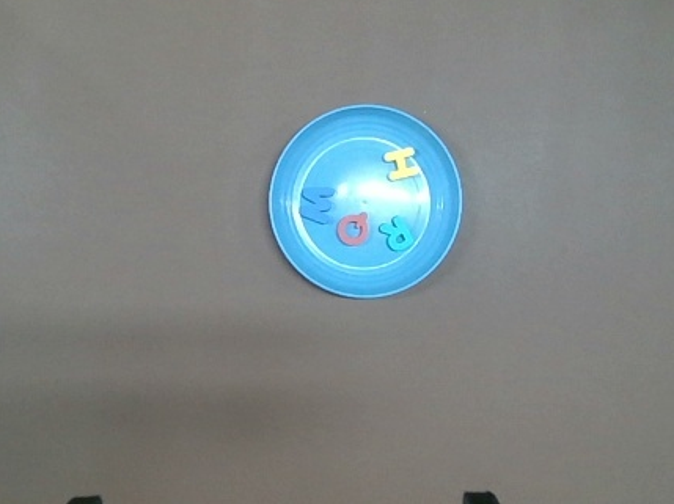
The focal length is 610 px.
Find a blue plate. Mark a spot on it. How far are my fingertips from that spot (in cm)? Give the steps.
Where the fingertips would meet: pixel (285, 501), depth ~ 16.4 cm
Blue plate: pixel (338, 262), depth ~ 64.3 cm
Forward = object depth - fingertip depth = 64.3 - 16.4 = 47.9 cm
Right of the fingertips ~ 2.5 cm
Down from the fingertips ~ -7.8 cm
Distance = sqrt(forward**2 + right**2 + down**2) = sqrt(47.9**2 + 2.5**2 + (-7.8)**2) = 48.6 cm
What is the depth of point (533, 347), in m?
0.650
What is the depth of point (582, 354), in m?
0.649
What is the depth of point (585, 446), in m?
0.655
